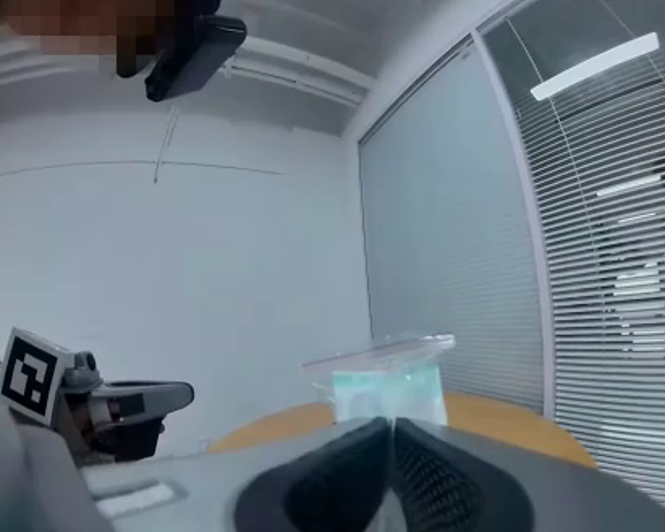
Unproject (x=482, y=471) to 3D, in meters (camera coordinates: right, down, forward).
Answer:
(0.050, 0.073, 0.057)

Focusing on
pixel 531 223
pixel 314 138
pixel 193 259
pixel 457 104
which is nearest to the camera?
pixel 531 223

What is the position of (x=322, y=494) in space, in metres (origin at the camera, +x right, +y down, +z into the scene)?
(-0.008, 0.081, 0.067)

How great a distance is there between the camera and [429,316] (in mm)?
1111

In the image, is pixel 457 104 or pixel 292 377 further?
pixel 292 377

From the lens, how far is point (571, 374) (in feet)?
1.574

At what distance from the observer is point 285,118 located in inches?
82.67

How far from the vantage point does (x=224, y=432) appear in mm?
1359

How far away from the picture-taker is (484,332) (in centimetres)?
81.5

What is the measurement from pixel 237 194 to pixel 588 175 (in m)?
1.972

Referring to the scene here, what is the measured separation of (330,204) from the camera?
2.055m

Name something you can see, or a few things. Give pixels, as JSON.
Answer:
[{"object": "teal package", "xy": [395, 401]}, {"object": "clear container", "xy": [379, 359]}]

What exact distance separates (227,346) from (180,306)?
0.389 meters

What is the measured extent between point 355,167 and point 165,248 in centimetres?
147.4

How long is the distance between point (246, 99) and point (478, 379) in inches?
104.43

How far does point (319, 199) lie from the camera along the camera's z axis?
202.9cm

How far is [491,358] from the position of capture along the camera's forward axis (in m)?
0.772

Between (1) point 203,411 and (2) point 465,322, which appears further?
(1) point 203,411
